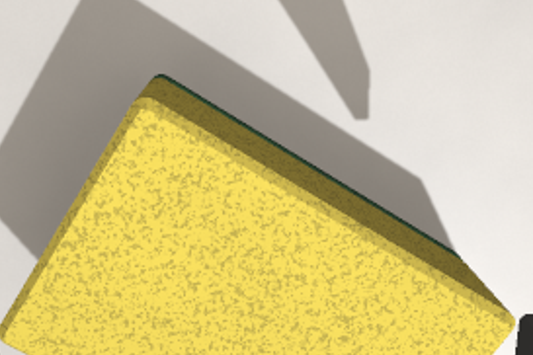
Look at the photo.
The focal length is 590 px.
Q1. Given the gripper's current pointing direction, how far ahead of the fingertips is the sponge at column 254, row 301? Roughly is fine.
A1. 2 cm

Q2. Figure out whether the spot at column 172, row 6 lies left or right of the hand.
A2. left

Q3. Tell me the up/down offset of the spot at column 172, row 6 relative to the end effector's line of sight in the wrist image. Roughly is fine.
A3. up 6 cm

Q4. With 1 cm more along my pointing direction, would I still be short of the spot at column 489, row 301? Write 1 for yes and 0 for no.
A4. 1

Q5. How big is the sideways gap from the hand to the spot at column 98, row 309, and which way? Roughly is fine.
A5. left 3 cm

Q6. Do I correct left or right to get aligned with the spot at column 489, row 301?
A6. right

